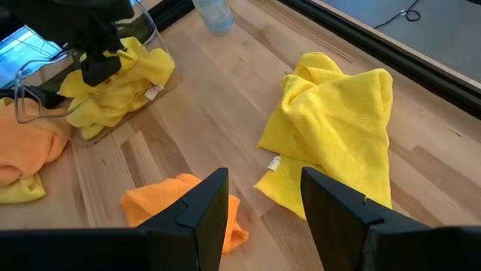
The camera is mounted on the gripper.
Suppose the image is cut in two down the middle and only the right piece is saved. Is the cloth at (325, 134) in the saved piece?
Yes.
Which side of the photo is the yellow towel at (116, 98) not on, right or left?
Right.
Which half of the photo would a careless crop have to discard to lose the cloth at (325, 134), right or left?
Right.
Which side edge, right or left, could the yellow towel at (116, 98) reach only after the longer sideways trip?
Right.
